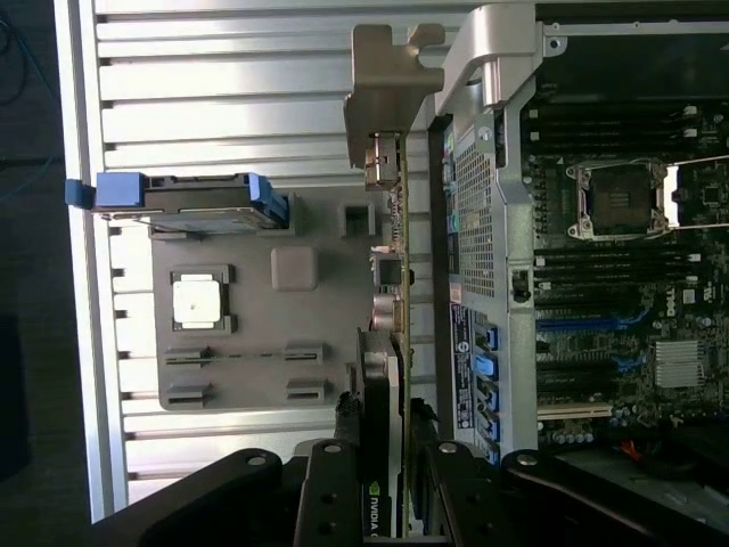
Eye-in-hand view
Input: Checking: how far is the gpu seen at column 390, row 275 from my camera right now, in cm? Leave out the unit.
Output: 15.0
Input: Calculate the distance from the point at column 336, row 269 to the point at column 131, row 464. Measure in cm. Leave out the unit.
Output: 27.9
Input: What distance separates the point at column 131, row 464 from the camera, in cm? Leave out the unit.
Output: 43.8
Input: Estimate the distance between the camera and the point at column 21, row 359. Measure in cm. Leave out the unit.
Output: 128.5
Input: So how far away from us is the point at column 393, row 278 in this picture, in cm? Leave out the unit.
Output: 14.9
Input: What's the camera depth reading for the point at column 336, row 269, in cm? Leave out the unit.
Output: 43.0
Input: What's the distance to the point at column 530, row 390 from the camera position, in cm? Leave out the unit.
Output: 27.2
